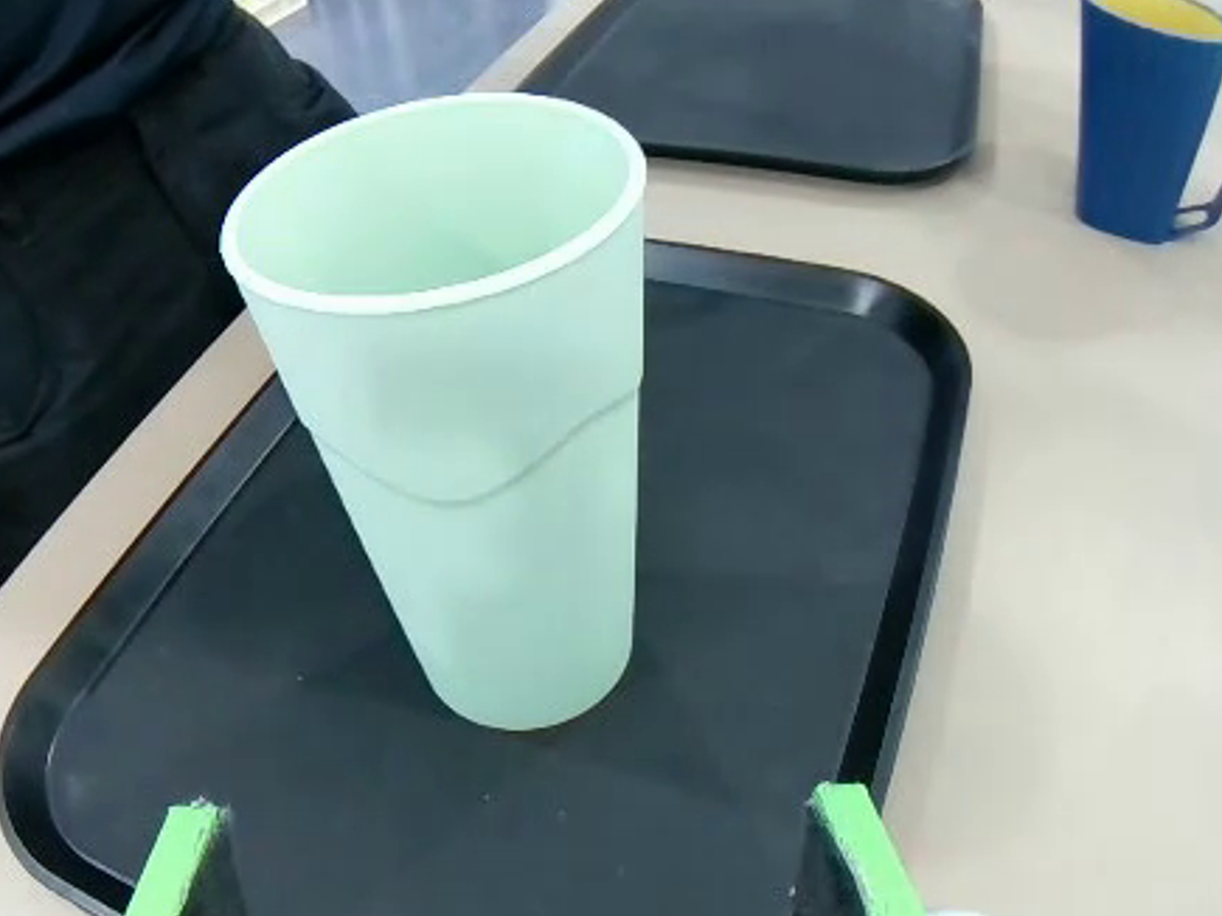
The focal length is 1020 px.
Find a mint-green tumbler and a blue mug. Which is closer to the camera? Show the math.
Mint-green tumbler: pixel (495, 361), depth: about 18.2 cm
Blue mug: pixel (1155, 46), depth: about 34.2 cm
Compare the depths: 18.2 < 34.2
Closer to the camera: mint-green tumbler
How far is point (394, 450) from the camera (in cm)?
20.2
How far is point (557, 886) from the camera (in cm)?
26.3
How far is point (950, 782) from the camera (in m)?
0.27
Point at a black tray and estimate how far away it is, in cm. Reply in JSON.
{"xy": [818, 71], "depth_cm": 56.1}
